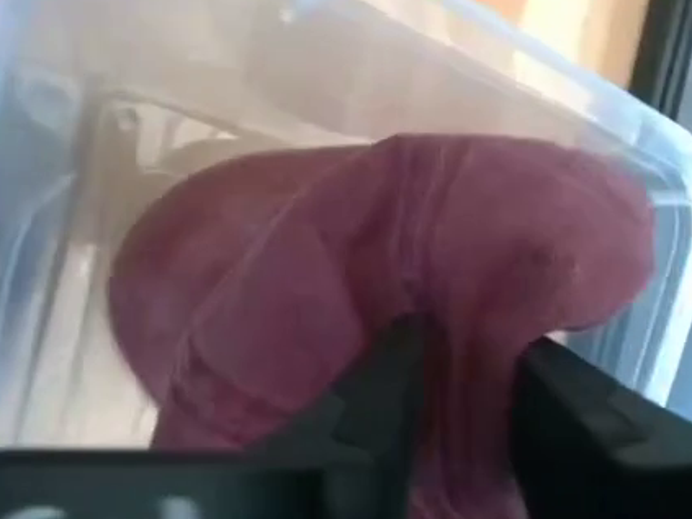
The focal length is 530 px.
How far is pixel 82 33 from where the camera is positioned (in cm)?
20.7

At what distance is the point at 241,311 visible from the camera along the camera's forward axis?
0.386 ft

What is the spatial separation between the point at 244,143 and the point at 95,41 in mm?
66

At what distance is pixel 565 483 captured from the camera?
2.74 inches

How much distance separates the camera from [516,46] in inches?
4.67

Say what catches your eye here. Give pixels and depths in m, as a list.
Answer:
- maroon hat (363, 305): 0.106 m

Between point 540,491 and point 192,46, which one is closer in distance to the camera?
point 540,491

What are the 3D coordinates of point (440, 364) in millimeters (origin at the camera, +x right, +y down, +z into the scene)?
(17, 19, 95)

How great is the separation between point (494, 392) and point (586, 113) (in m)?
0.083

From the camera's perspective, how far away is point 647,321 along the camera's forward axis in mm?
158

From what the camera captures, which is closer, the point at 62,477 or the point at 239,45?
the point at 62,477

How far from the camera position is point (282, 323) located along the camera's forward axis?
0.112 m

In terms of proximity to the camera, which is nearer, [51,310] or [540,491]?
[540,491]

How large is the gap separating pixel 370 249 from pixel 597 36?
28.6 cm

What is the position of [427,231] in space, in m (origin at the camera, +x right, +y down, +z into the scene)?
(0.016, -0.005, 0.101)

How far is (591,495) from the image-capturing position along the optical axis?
0.204 feet

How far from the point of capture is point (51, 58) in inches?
8.06

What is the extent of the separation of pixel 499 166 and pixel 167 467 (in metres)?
0.086
